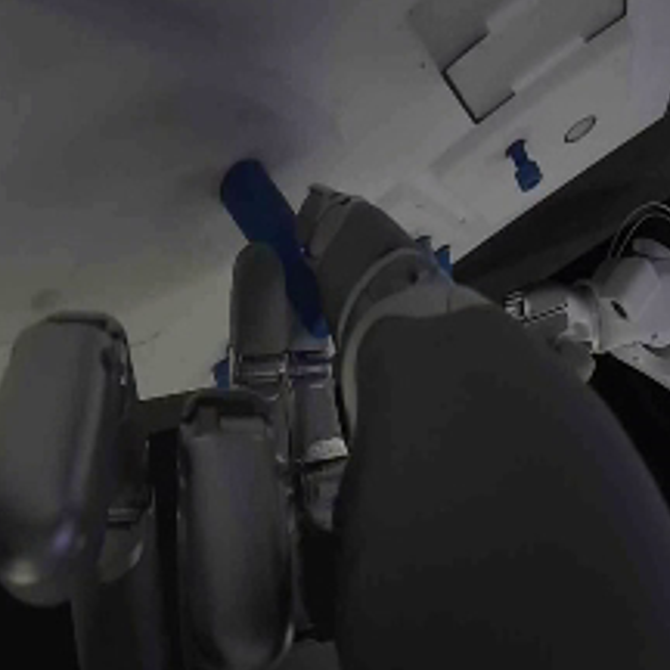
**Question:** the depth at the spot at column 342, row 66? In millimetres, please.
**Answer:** 119mm.

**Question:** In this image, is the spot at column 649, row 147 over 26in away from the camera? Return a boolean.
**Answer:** False

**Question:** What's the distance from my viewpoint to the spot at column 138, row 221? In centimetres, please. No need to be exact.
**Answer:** 12cm.

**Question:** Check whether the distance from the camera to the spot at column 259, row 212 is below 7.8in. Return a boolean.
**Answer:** True

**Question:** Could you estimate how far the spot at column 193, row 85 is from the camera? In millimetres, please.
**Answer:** 94mm.

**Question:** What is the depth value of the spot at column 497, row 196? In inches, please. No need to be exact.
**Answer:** 10in.

